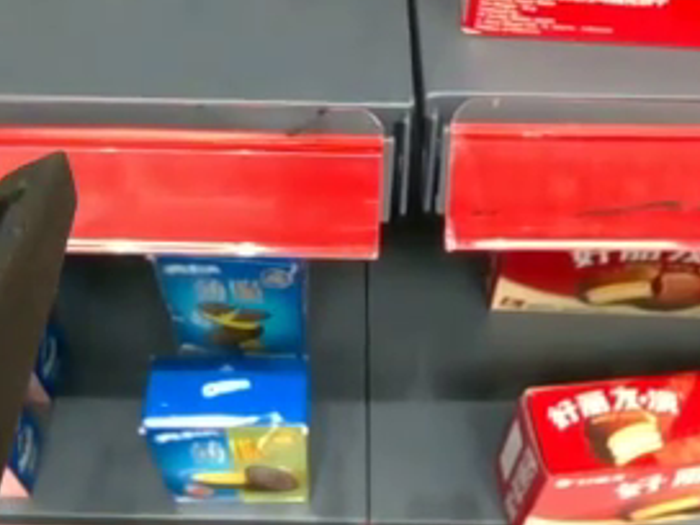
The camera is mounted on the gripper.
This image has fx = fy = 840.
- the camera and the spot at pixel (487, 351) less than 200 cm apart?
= yep
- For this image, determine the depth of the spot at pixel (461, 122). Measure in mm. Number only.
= 247
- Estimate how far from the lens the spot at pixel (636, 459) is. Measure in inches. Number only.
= 19.6
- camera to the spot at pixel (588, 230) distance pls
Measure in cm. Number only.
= 25.6
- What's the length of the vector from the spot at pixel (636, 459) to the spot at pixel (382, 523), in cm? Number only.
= 17.9
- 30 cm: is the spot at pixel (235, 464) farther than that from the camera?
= yep
